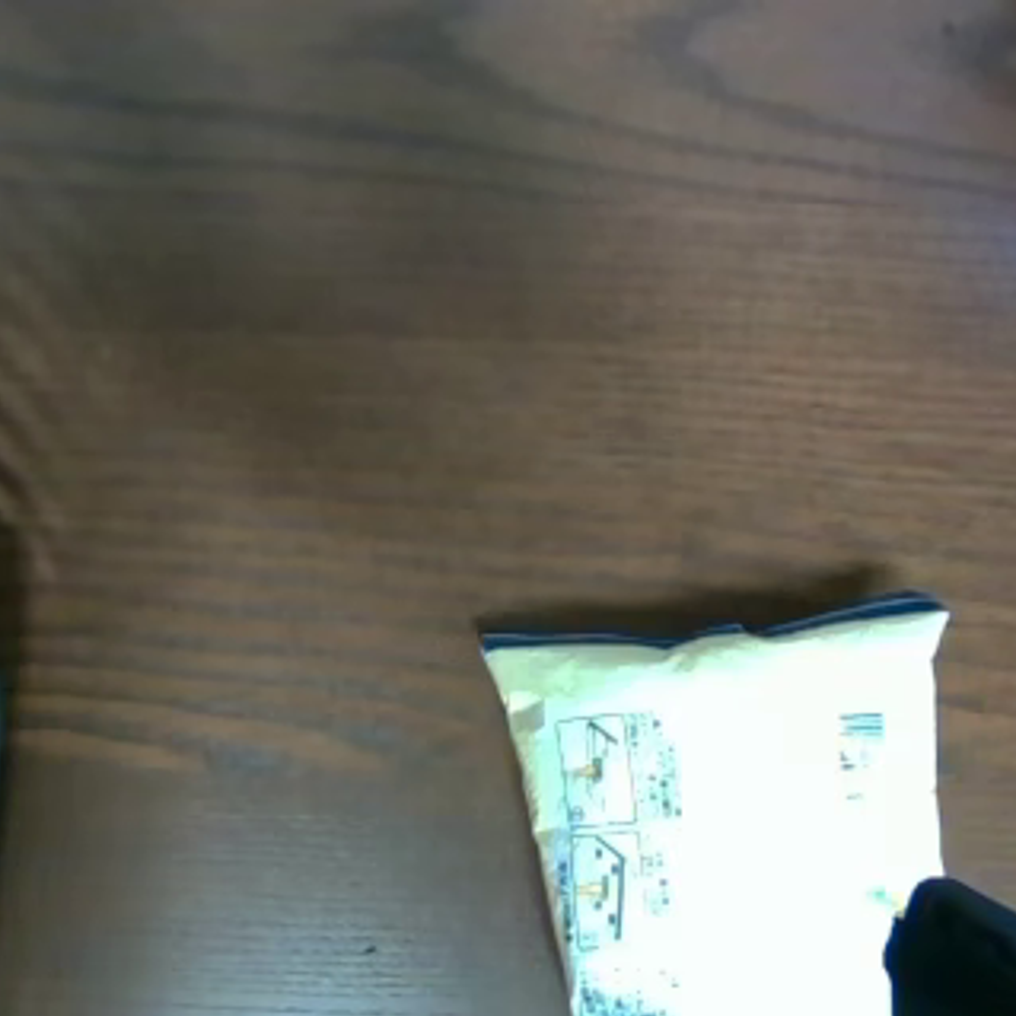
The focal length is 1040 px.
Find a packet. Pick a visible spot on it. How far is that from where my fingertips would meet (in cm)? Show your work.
Where the fingertips would meet: pixel (374, 941), depth ≈ 9.5 cm
Packet: pixel (727, 750), depth ≈ 28.7 cm
Forward = object depth - fingertip depth = 28.7 - 9.5 = 19.2 cm
Right of the fingertips ≈ 9.6 cm
Down from the fingertips ≈ 1.5 cm
Total distance = √(forward² + right² + down²) = √(19.2² + 9.6² + 1.5²) = 21.5 cm
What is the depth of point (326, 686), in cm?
32.9
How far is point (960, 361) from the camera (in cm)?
34.6
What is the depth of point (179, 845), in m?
0.322
